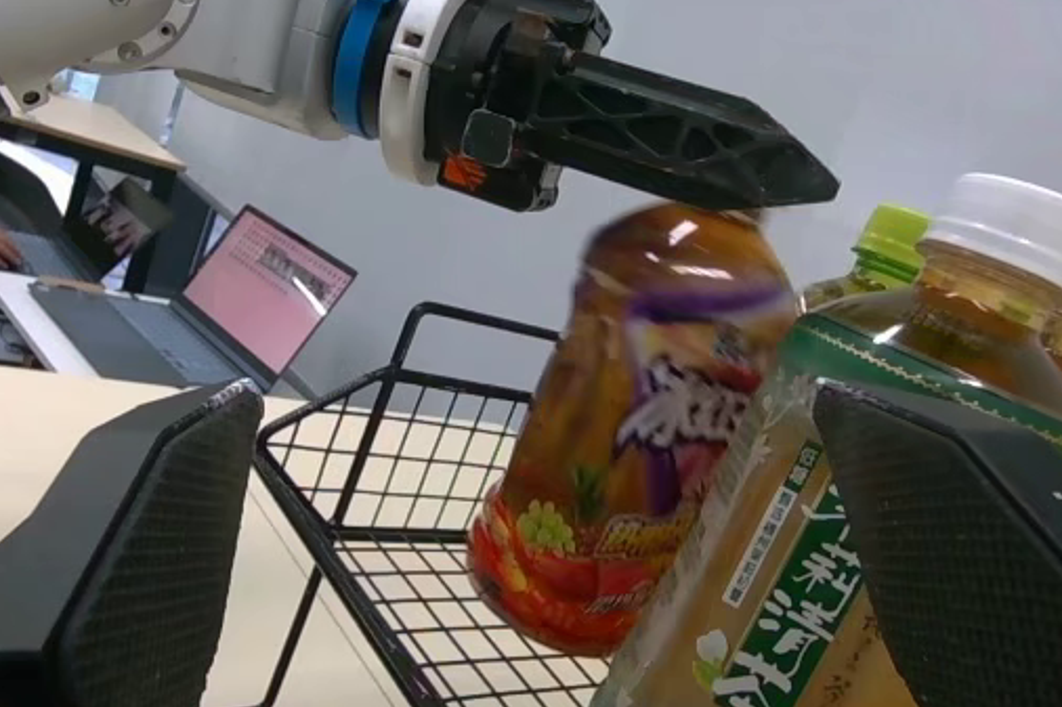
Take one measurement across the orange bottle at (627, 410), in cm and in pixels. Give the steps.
Physical size ≈ 13.7 cm
Endpoints: (521, 629), (724, 214)
Size in the image = sqrt((724 - 521)^2 + (629 - 214)^2) = 462 px
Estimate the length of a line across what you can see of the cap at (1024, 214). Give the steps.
Physical size ≈ 1.5 cm
Endpoints: (1007, 263), (1036, 184)
Size in the image = sqrt((1036 - 1007)^2 + (263 - 184)^2) = 84 px
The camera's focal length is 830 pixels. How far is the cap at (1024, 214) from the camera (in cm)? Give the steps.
Distance from the camera = focal length * physical size / size in the image = 830 * 1.5 / 84 = 14.8 cm
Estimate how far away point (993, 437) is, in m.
0.076
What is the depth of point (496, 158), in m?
0.248
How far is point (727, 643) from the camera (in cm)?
15.9
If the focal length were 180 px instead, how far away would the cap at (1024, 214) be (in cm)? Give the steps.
Distance from the camera = focal length * physical size / size in the image = 180 * 1.5 / 84 = 3.2 cm
